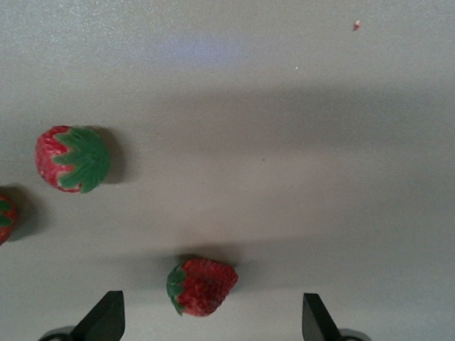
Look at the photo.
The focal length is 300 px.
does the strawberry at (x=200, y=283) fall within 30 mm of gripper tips yes
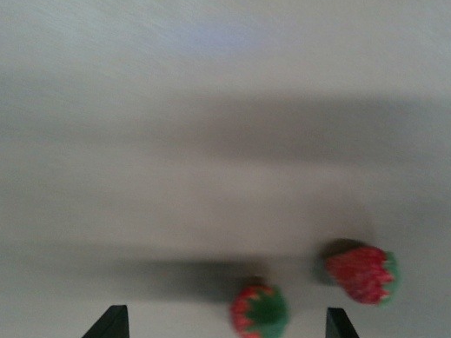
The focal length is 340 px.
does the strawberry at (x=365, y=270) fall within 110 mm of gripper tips yes
